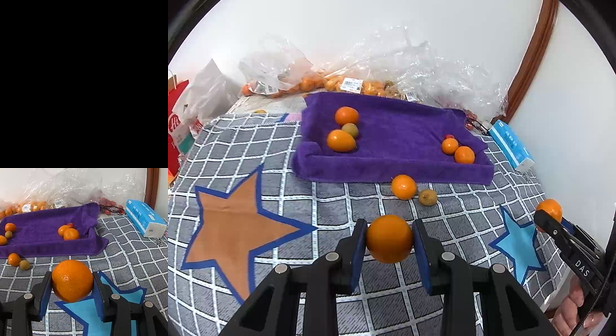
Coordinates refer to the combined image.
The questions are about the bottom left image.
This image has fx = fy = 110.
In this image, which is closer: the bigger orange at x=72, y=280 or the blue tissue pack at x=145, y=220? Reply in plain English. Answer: Comparing the bigger orange at x=72, y=280 with the blue tissue pack at x=145, y=220, the nearer to the camera is the bigger orange.
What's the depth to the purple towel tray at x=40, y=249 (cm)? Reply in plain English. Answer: The estimated depth of the purple towel tray at x=40, y=249 from the camera is 25.4 centimeters.
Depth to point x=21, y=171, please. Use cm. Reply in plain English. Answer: Point x=21, y=171 is at a depth of 40.7 centimeters.
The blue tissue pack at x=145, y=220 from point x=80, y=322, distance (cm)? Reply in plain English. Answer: The distance of the blue tissue pack at x=145, y=220 from point x=80, y=322 is about 30.2 centimeters.
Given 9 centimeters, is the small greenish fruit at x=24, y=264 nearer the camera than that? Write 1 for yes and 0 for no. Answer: 0
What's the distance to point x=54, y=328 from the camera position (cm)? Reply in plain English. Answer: Point x=54, y=328 has a depth from the camera of 14.7 centimeters.
